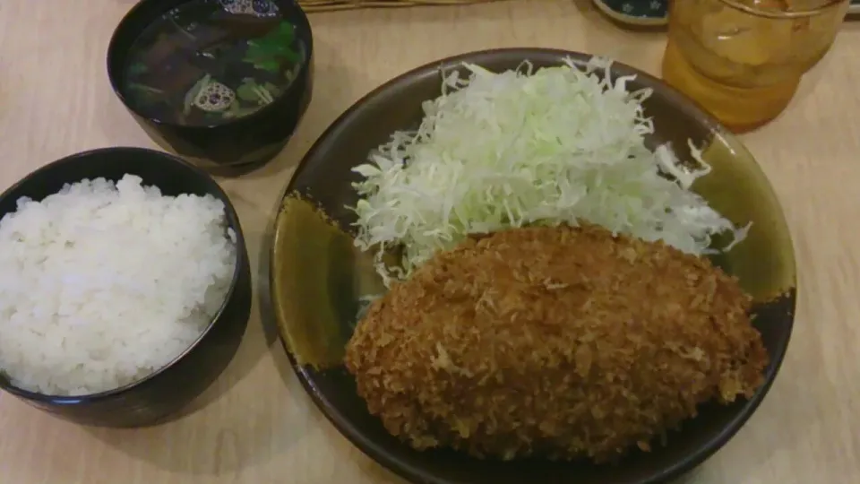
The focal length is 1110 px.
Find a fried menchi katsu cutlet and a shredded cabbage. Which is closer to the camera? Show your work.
Fried menchi katsu cutlet: at (554, 344), depth ≈ 45.7 cm
Shredded cabbage: at (529, 168), depth ≈ 53.8 cm
Comparison: 45.7 < 53.8
Closer: fried menchi katsu cutlet
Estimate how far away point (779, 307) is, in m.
0.488
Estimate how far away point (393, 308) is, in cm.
48.3
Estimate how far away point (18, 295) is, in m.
0.499
